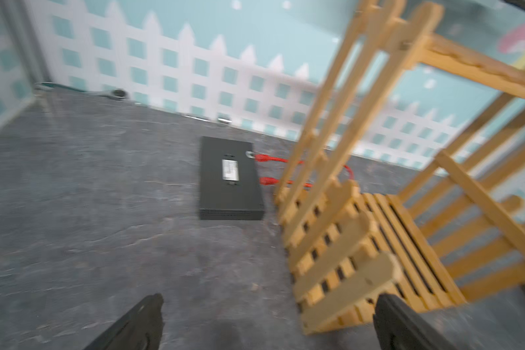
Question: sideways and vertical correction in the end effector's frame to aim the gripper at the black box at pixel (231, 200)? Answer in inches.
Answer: left 2.1 inches, then down 3.3 inches

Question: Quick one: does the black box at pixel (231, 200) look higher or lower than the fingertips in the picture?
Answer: higher

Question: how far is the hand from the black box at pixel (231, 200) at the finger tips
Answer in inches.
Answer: 9.8 inches

